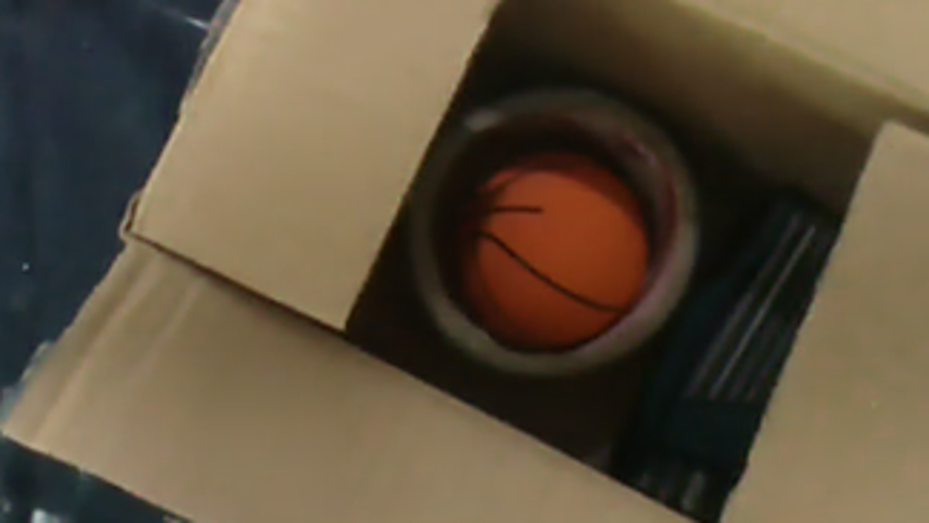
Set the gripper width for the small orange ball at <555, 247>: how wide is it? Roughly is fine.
around 6 centimetres
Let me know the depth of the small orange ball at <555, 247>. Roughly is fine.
around 38 centimetres
